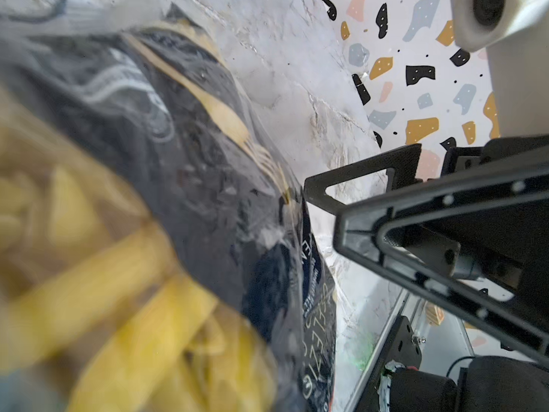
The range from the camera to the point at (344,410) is 10.2 inches.
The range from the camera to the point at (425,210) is 3.4 inches.
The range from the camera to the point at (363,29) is 18.9 inches.
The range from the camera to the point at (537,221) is 3.5 inches.
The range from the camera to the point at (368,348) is 12.4 inches.
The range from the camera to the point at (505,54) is 5.2 inches.
